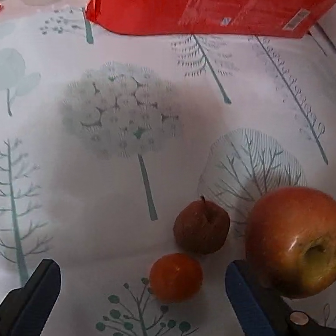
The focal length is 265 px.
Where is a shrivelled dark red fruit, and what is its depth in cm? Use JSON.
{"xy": [201, 227], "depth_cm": 13.3}
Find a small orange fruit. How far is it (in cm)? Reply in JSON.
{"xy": [177, 277], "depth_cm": 12.2}
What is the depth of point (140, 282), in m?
0.14
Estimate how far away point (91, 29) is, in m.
0.20
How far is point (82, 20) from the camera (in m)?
0.21
